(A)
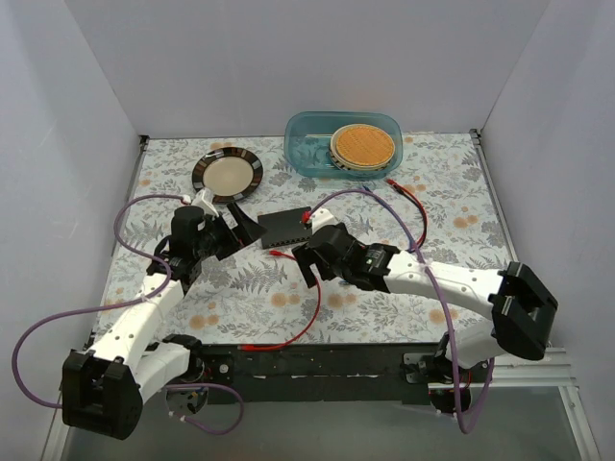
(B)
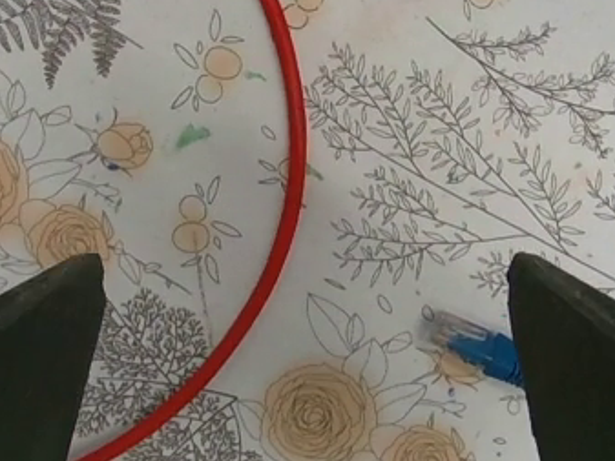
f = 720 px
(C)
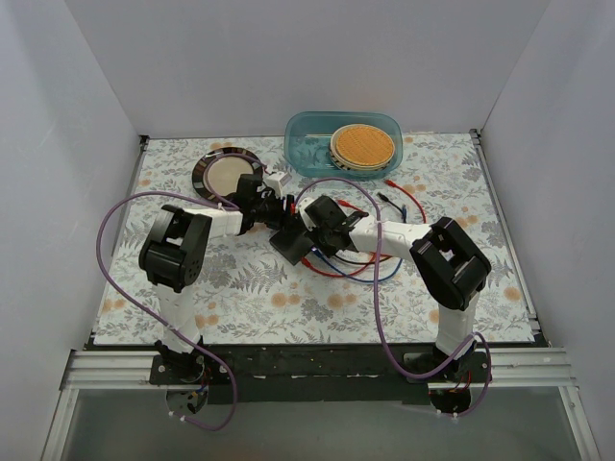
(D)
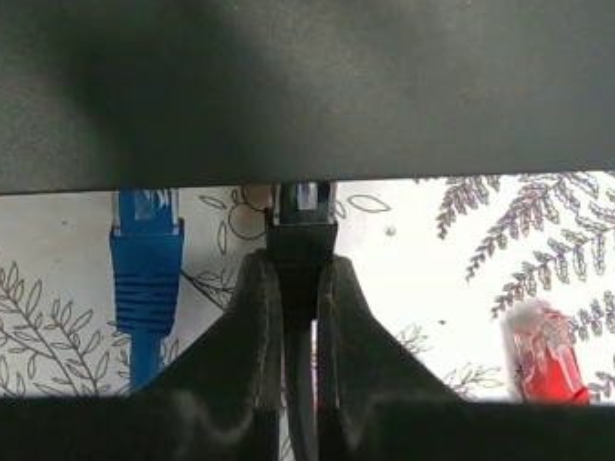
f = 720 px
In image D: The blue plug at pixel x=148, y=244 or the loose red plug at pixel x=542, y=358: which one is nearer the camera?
blue plug
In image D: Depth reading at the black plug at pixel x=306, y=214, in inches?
5.3
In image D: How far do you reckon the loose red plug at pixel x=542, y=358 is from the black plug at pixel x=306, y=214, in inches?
2.7
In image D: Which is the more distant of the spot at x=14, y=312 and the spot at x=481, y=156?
spot at x=14, y=312
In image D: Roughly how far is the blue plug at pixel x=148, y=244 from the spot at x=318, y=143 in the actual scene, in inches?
1.7
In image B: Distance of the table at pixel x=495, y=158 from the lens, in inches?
9.6
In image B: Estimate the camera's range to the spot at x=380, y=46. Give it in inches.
9.5
